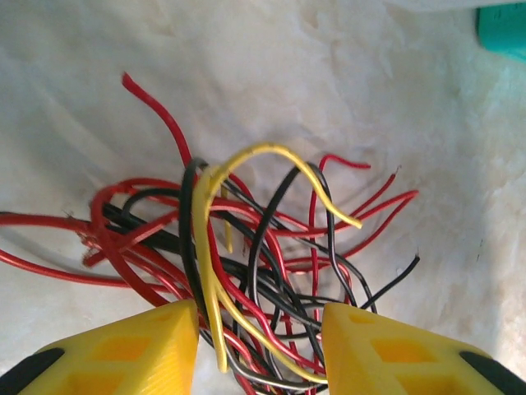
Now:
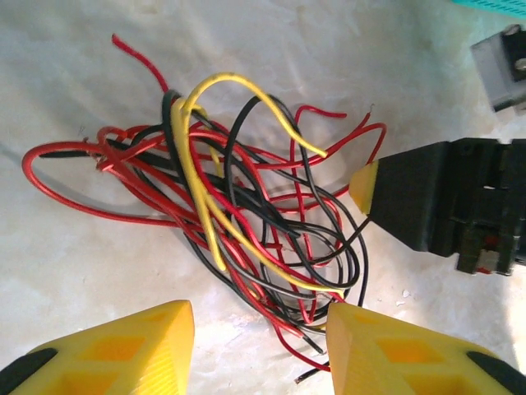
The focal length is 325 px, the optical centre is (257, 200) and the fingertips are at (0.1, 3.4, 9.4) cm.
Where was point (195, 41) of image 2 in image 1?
[213, 73]
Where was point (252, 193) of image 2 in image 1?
[269, 275]
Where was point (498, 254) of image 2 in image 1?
out of view
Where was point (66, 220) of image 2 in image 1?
[34, 290]
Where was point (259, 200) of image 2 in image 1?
[276, 283]
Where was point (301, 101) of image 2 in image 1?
[326, 149]
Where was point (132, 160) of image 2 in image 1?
[133, 248]
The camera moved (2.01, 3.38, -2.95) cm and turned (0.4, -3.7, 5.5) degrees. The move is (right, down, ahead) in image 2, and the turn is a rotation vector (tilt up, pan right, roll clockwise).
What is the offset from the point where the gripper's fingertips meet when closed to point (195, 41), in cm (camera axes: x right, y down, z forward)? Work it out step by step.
Match in image 1: (213, 73)
Lens distortion: small
With the camera's turn undone = (213, 73) rotated by (-0.4, 3.7, -5.5) degrees = (223, 80)
Disparity in y = 80 − 41 = 39 px
Pixels from centre = 80 − 200 = -120 px
Depth = (focal length × move down − pixels from centre × move ahead) ÷ disparity = (325 × 3.38 − (-120) × (-2.95)) ÷ 39 = (1098.5 − 354) ÷ 39 = 744.5 ÷ 39 = 19.1 cm
Right of the camera = (x − centre x) × depth ÷ focal length = (195 − 257) × 19.1 ÷ 325 = -3.6 cm
Down from the camera = (y − centre y) × depth ÷ focal length = (41 − 200) × 19.1 ÷ 325 = -9.3 cm
From the fingertips = (right, down, depth) − fingertips = (-3.6, -9.3, 19.1) − (0.1, 3.4, 9.4) = (-3.7, -12.7, 9.7) cm
Between the fingers? no
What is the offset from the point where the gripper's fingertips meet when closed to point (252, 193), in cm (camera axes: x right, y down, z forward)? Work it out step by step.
Match in image 1: (269, 275)
Lens distortion: small
With the camera's turn undone = (269, 275) rotated by (-0.4, 3.7, -5.5) degrees = (297, 275)
Disparity in y = 275 − 193 = 82 px
Pixels from centre = 275 − 200 = 75 px
Depth = (focal length × move down − pixels from centre × move ahead) ÷ disparity = (325 × 3.38 − 75 × (-2.95)) ÷ 82 = (1098.5 − (-221.25)) ÷ 82 = 1319.75 ÷ 82 = 16.1 cm
Right of the camera = (x − centre x) × depth ÷ focal length = (252 − 257) × 16.1 ÷ 325 = -0.2 cm
Down from the camera = (y − centre y) × depth ÷ focal length = (193 − 200) × 16.1 ÷ 325 = -0.3 cm
From the fingertips = (right, down, depth) − fingertips = (-0.2, -0.3, 16.1) − (0.1, 3.4, 9.4) = (-0.3, -3.7, 6.7) cm
Between the fingers? no
